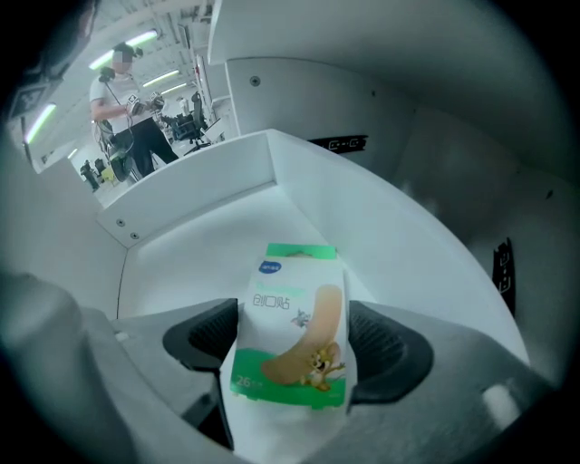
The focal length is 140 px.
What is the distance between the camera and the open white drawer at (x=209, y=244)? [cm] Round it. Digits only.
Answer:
14
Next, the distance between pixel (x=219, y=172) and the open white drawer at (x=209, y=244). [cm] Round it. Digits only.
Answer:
10
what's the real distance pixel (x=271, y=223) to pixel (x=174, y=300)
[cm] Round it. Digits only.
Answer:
13
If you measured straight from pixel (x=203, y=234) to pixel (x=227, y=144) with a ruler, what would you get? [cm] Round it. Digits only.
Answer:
12
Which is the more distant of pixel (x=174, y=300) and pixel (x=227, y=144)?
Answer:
pixel (x=227, y=144)
